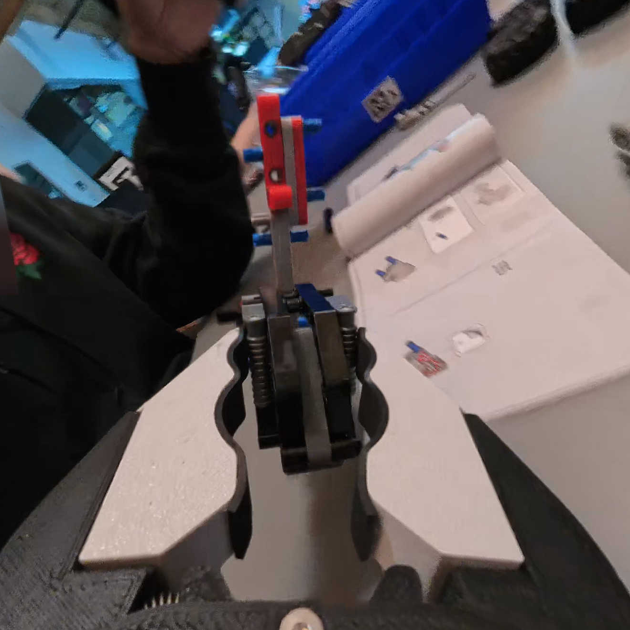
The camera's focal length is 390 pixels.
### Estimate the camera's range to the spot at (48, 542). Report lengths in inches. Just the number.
2.3

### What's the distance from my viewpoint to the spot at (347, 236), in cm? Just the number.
32.9

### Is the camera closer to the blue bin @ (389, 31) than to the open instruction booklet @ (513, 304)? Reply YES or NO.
NO

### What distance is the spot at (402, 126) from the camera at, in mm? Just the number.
486

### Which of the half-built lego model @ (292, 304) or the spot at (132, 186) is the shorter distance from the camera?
half-built lego model @ (292, 304)

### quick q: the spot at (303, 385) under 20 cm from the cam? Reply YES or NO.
YES

